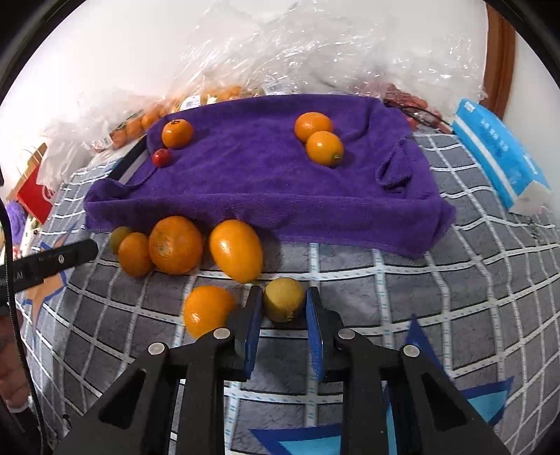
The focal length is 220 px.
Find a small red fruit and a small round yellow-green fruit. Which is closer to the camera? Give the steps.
Small red fruit: at (162, 158), depth ≈ 21.7 cm
Small round yellow-green fruit: at (284, 303), depth ≈ 10.7 cm
Comparison: 10.7 < 21.7
Closer: small round yellow-green fruit
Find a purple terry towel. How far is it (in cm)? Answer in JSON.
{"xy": [263, 182], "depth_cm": 18.5}
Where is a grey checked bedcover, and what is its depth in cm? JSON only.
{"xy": [438, 280], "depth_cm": 11.2}
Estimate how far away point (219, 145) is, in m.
0.236
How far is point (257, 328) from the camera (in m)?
0.095
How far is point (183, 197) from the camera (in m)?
0.138
